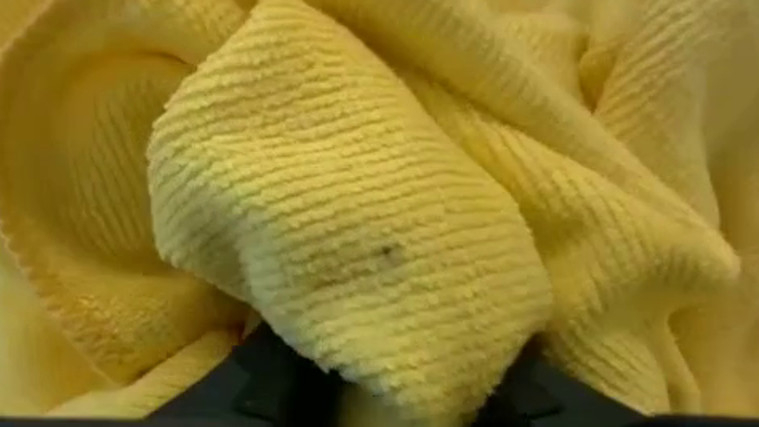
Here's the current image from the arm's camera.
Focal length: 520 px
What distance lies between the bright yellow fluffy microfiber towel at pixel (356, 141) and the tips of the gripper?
About 5.0 cm.
